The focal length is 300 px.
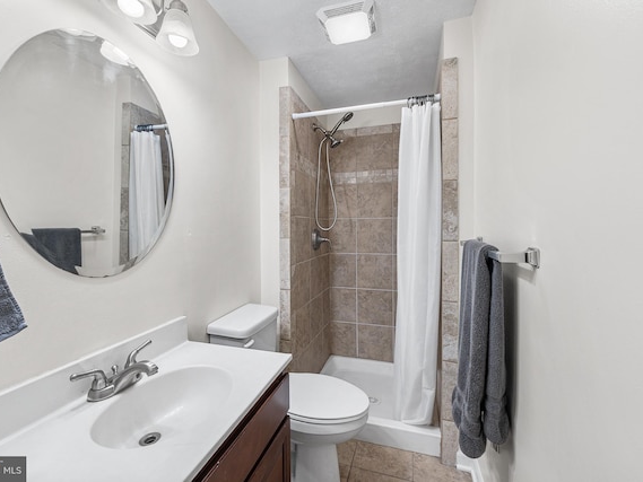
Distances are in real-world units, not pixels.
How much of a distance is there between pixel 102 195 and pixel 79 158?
0.12m

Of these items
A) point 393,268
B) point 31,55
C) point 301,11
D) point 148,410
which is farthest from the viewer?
point 393,268

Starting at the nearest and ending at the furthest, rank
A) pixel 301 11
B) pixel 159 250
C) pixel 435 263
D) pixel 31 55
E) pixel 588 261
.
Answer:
1. pixel 588 261
2. pixel 31 55
3. pixel 159 250
4. pixel 301 11
5. pixel 435 263

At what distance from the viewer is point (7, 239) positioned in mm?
698

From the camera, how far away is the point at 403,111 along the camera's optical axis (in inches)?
69.7

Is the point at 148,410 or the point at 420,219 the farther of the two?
the point at 420,219

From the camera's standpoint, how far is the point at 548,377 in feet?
2.48

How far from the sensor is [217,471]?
0.68 meters

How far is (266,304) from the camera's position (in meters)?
1.89

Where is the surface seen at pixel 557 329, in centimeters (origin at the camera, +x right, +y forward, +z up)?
(54, 71, -20)

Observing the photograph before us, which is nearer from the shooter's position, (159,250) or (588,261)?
(588,261)

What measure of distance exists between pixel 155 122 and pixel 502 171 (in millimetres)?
1310

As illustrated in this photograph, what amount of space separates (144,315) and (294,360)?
1065 mm

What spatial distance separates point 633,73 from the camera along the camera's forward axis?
1.54 ft

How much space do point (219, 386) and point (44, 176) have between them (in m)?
0.80

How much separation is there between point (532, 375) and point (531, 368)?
0.7 inches

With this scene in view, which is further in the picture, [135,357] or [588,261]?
[135,357]

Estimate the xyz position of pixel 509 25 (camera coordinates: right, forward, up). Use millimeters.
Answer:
(616, 1018, 712)

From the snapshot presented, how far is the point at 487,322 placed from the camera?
3.18 ft

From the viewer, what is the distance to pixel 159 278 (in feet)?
3.71

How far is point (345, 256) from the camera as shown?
2771mm

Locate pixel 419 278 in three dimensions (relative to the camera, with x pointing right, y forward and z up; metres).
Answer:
(0.57, 1.77, -0.22)

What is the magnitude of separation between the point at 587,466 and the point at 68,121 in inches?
58.2
